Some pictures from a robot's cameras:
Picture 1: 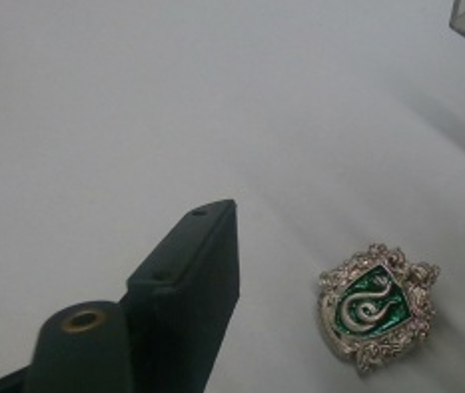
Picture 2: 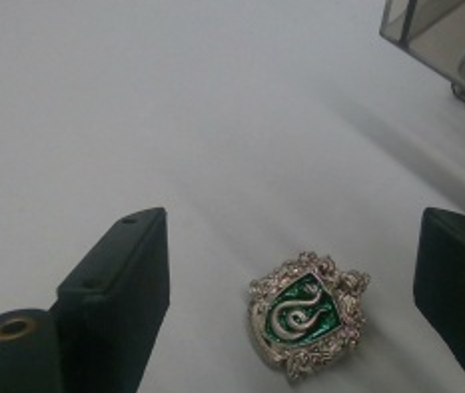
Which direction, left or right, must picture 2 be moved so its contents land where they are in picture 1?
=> Right.
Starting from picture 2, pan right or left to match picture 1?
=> Left.
